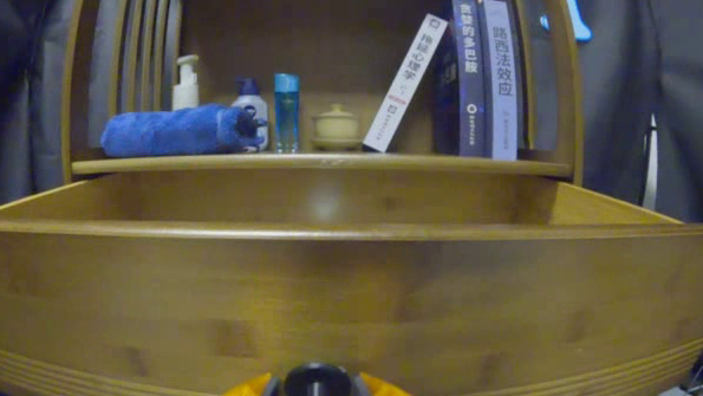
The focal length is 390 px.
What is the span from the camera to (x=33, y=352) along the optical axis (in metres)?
0.13

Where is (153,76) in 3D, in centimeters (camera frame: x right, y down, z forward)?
(-30.6, -22.9, 52.8)

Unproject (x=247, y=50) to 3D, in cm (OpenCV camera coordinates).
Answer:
(-18.4, -31.6, 64.8)

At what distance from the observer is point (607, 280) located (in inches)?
6.01

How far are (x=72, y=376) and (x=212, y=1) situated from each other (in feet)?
2.44

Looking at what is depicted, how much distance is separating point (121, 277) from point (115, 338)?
0.116 ft

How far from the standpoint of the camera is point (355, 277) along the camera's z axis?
0.14 meters

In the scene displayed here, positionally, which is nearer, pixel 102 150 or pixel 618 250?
pixel 618 250

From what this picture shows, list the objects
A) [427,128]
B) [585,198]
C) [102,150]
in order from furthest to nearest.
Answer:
[427,128], [102,150], [585,198]

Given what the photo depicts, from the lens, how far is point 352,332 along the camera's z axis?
0.14m

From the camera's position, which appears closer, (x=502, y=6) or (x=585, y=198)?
(x=585, y=198)

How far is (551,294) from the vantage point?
150mm

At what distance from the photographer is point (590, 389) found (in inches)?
6.37

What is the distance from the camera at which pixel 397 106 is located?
1.704 feet

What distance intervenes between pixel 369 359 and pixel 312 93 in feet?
1.98

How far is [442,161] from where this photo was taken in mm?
360

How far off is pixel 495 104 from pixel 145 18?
51.4 cm

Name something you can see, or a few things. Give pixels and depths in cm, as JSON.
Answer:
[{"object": "countertop", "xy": [323, 164], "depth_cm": 35.1}, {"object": "rolled blue towel", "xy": [176, 131], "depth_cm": 37.6}]
